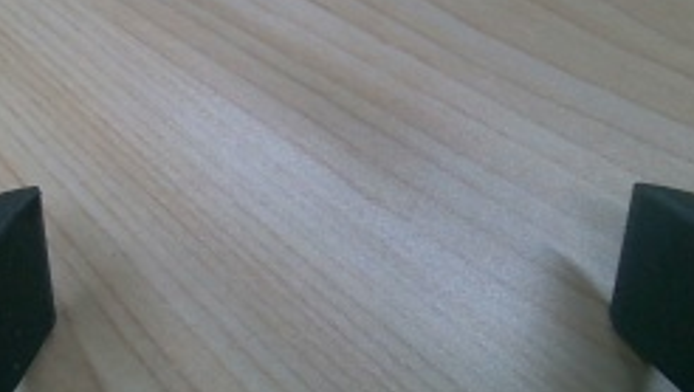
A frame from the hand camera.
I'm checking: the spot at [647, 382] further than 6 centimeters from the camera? yes
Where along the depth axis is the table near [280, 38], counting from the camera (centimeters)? The table near [280, 38] sits about 13.1 centimeters away.
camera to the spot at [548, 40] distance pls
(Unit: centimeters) The spot at [548, 40] sits about 13.7 centimeters away.
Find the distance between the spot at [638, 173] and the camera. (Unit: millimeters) It's roughly 126 millimeters from the lens.
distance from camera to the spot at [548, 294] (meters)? Somewhere near 0.112 meters.
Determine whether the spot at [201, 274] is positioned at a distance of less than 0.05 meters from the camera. no
